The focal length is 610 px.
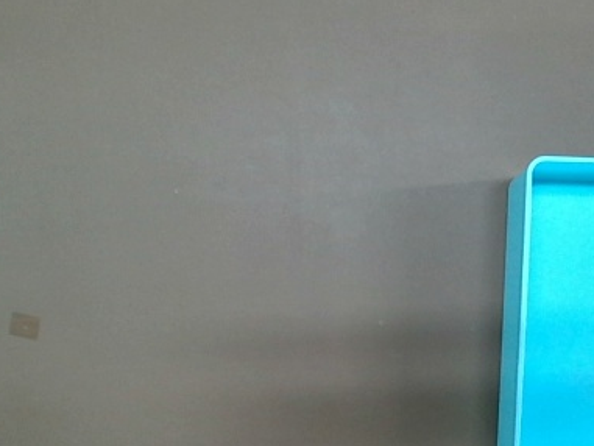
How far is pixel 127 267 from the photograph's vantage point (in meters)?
0.610

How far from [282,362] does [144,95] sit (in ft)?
0.958

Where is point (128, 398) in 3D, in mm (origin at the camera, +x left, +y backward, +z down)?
(167, -610, 175)

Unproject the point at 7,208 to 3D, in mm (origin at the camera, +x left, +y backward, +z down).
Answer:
(284, -625, -14)

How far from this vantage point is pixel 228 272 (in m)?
0.598

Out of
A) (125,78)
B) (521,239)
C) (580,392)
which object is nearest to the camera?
(521,239)

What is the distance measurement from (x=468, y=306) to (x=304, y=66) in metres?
0.280

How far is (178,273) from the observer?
604mm

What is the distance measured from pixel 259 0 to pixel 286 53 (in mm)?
56

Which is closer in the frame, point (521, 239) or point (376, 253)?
point (521, 239)

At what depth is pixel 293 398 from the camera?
59.0 cm

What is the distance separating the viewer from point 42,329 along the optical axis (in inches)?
24.43

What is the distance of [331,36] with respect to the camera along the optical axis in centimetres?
58.6

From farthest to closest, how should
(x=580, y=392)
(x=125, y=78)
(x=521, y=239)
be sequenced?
(x=125, y=78)
(x=580, y=392)
(x=521, y=239)

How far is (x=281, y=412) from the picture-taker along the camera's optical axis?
592mm

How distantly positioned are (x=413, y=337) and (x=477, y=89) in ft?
0.808

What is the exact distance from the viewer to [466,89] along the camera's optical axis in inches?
22.47

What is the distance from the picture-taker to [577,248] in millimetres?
556

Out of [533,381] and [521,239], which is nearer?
[521,239]

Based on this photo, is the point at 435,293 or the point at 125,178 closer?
the point at 435,293

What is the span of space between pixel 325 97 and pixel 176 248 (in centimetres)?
20.6

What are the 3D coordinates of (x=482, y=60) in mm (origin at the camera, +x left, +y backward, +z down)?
(-177, -569, -155)

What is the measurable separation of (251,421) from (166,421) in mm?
86
